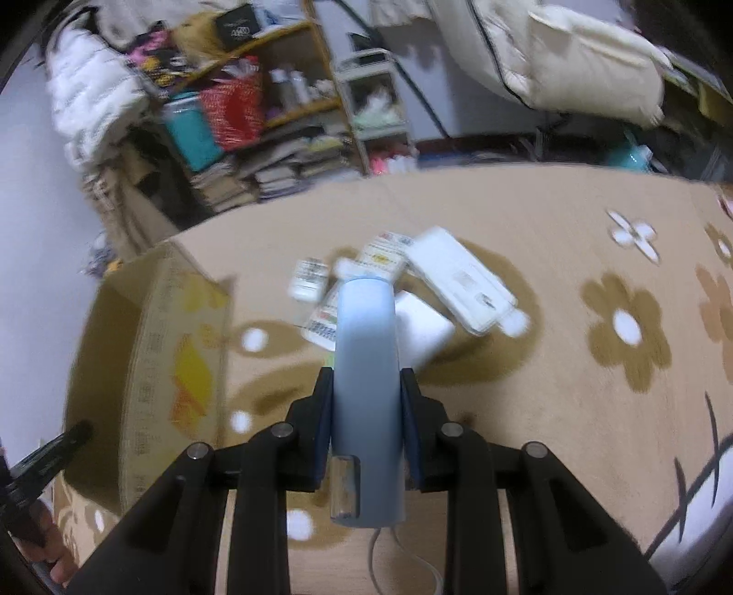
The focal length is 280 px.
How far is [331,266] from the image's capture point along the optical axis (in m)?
0.29

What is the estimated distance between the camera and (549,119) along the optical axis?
640mm

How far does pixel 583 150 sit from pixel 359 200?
1.33 m

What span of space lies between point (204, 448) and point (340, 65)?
965 mm

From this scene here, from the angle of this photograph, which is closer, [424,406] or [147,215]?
[424,406]

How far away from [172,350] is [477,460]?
222mm

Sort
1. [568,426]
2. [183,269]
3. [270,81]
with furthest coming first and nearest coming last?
[270,81], [183,269], [568,426]

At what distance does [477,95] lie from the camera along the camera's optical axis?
890 mm

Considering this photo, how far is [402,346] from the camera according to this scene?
0.655ft

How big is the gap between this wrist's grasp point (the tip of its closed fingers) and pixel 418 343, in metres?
0.08

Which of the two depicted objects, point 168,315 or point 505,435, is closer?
point 505,435

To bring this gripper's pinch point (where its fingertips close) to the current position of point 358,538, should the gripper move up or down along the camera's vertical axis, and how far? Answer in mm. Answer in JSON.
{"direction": "down", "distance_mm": 128}

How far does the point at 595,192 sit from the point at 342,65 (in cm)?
78.6

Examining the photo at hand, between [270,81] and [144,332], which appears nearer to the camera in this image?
[144,332]

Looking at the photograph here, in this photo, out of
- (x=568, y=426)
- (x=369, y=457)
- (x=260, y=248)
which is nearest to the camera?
(x=369, y=457)

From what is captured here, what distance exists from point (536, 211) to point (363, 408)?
30.1 cm

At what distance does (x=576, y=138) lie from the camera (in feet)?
3.01

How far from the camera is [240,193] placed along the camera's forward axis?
3.219ft

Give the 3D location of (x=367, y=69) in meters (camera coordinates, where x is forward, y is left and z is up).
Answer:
(0.637, -0.008, 0.713)

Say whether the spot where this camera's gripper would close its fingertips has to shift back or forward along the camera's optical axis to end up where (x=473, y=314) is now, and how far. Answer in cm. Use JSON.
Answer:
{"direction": "forward", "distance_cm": 7.8}

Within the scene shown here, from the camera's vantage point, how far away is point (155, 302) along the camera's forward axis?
0.583 ft

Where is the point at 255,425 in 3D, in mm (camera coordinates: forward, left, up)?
(215, 94, -104)

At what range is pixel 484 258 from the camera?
0.25 metres

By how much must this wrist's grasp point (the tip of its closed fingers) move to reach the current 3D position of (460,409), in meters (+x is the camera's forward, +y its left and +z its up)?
(0.055, -0.067, -0.039)

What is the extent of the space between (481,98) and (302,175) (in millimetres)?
842

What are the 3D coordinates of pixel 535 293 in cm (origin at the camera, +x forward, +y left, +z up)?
(21.5, -14.8, 1.0)

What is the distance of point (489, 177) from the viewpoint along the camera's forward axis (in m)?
0.33
